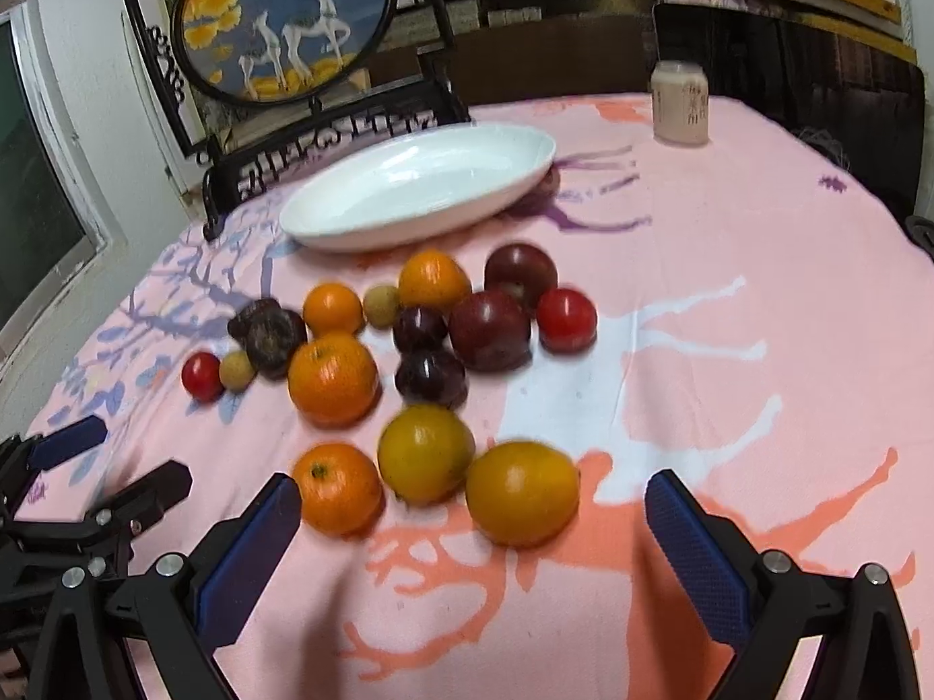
Operator: Looking at this photo, is the white oval plate or the round red tomato at pixel [565, 311] farther from where the picture was taken?
Robot: The white oval plate.
Operator: How wide is the round red tomato at pixel [565, 311], so I know how far to open the claw? No need to be exact. Write numbers in words.
Robot: Three centimetres.
Operator: Quick check: how far is the round red tomato at pixel [565, 311] from the white oval plate at pixel [415, 186]? No need to be exact. Write numbers in words.
Robot: Twenty-six centimetres.
